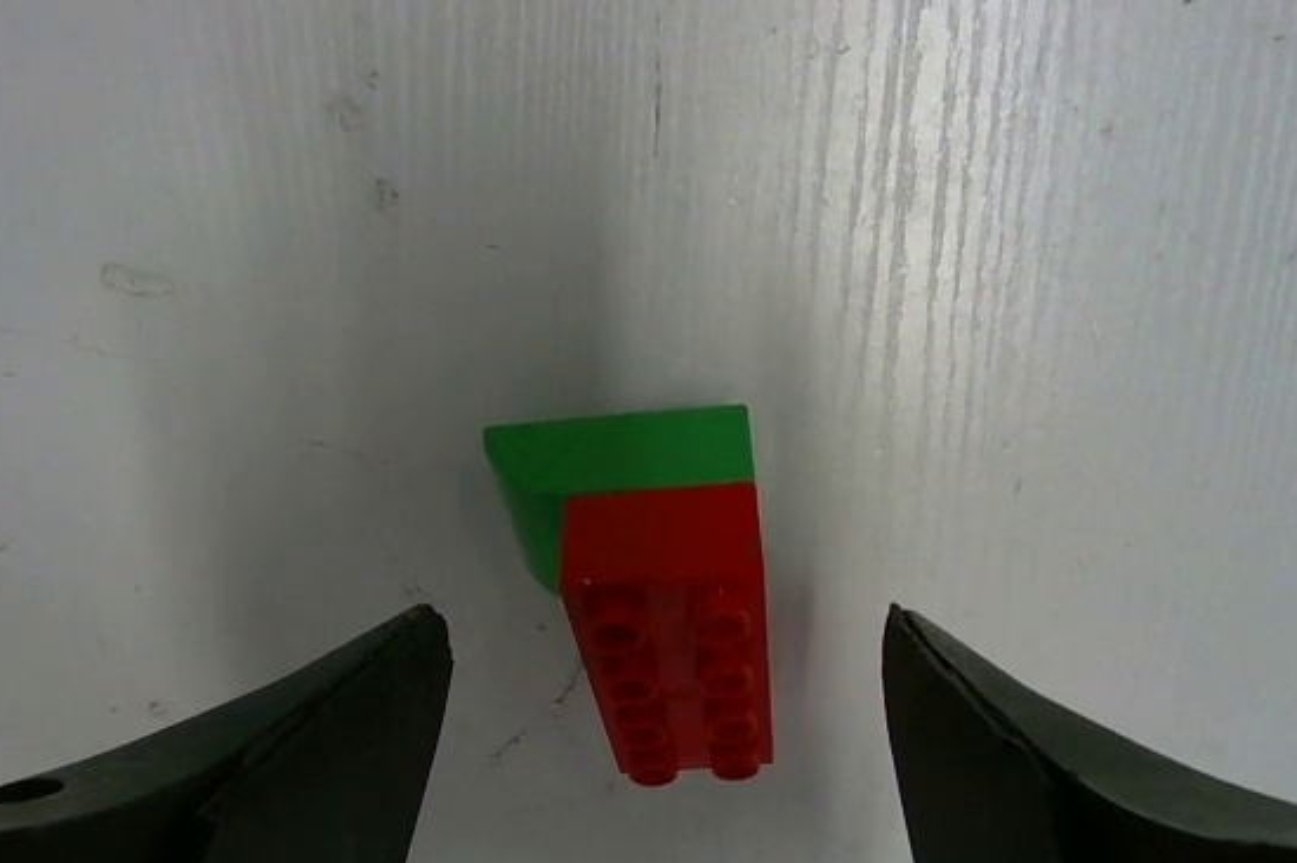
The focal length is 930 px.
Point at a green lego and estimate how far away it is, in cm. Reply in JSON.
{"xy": [555, 460], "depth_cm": 16.1}
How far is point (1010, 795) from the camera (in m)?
0.088
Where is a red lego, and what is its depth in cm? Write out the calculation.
Pixel: (661, 567)
Opposite edges: (579, 641), (765, 629)
Apparent span = sqrt((765 - 579)**2 + (641 - 629)**2) = 186 px
Actual span ~ 3.0 cm
Depth = focal length * actual span / apparent span = 930 * 3.0 / 186 = 15.0 cm
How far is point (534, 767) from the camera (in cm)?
20.8
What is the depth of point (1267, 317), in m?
0.174
